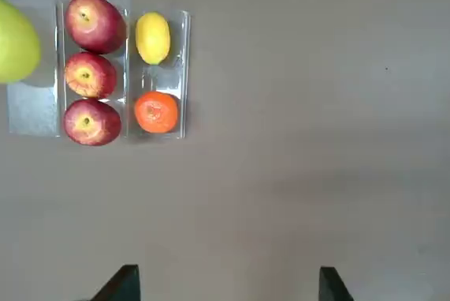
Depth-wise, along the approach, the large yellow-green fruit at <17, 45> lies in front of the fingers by 259 mm.
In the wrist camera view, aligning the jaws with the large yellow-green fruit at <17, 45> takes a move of 295 mm left and 183 mm up.
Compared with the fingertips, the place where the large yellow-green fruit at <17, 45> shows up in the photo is higher.
